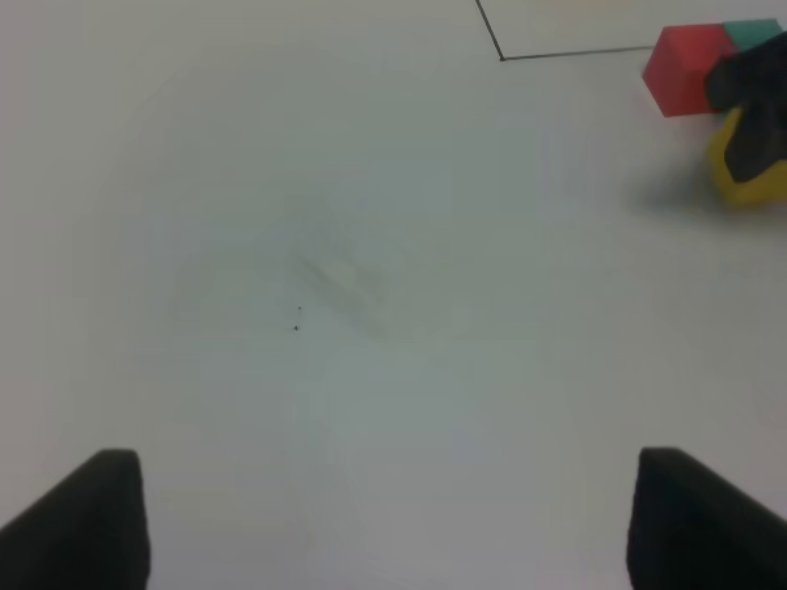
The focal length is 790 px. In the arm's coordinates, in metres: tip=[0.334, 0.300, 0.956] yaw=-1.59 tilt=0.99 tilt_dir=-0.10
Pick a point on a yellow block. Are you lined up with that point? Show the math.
Yellow block: at (748, 185)
Spot straight below the gripper: below the image
Offset right in the image: about 0.238 m
Offset up in the image: about 0.252 m
Image right, in the arm's axes = (cos(yaw), sin(yaw)) = (cos(-1.59), sin(-1.59)) = (-0.019, -1.000)
Image up, in the arm's axes = (-sin(yaw), cos(yaw)) = (1.000, -0.019)
Move = offset right * image right + offset up * image up = 0.238 * (-0.019, -1.000) + 0.252 * (1.000, -0.019) = (0.247, -0.243) m
Goal = tip + move = (0.334, 0.300) + (0.247, -0.243) = (0.581, 0.057) m
Distance to move = sqrt(0.247^2 + (-0.243)^2) = 0.346 m
Lined up (within 0.02 m)? 0.346 >= 0.02, so no
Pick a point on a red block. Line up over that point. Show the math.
Red block: at (685, 68)
Spot straight below the gripper: below the image
Offset right in the image: about 0.209 m
Offset up in the image: about 0.324 m
Image right, in the arm's axes = (cos(yaw), sin(yaw)) = (cos(-1.59), sin(-1.59)) = (-0.019, -1.000)
Image up, in the arm's axes = (-sin(yaw), cos(yaw)) = (1.000, -0.019)
Move = offset right * image right + offset up * image up = 0.209 * (-0.019, -1.000) + 0.324 * (1.000, -0.019) = (0.320, -0.215) m
Goal = tip + move = (0.334, 0.300) + (0.320, -0.215) = (0.654, 0.085) m
Distance to move = sqrt(0.320^2 + (-0.215)^2) = 0.386 m
Lined up already (within 0.02 m)? 0.386 >= 0.02, so no
